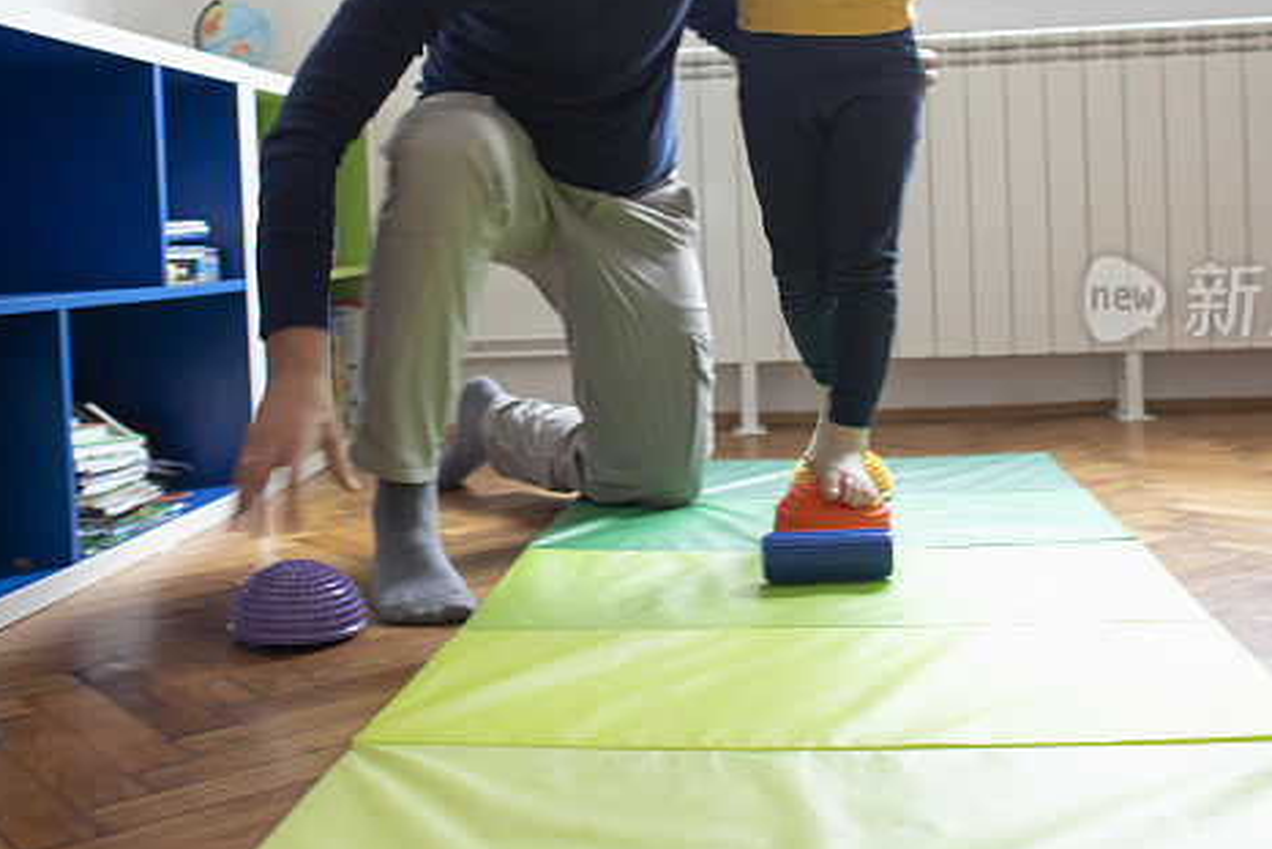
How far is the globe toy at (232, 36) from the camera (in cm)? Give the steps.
Edges: (192, 33), (271, 33)
True span ≈ 17.0 cm
Apparent span = 271 - 192 = 79 px
Focal length ≈ 1400 px
Depth = focal length · true span / apparent span = 1400 · 17.0 / 79 = 301.3 cm
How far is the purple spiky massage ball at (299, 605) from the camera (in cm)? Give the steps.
Edges: (228, 614), (369, 614)
True span ≈ 14.5 cm
Apparent span = 369 - 228 = 141 px
Depth = focal length · true span / apparent span = 1400 · 14.5 / 141 = 144.0 cm
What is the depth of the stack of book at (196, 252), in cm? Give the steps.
Edges: (192, 218), (192, 284)
True span ≈ 10.2 cm
Apparent span = 284 - 218 = 66 px
Depth = focal length · true span / apparent span = 1400 · 10.2 / 66 = 216.4 cm
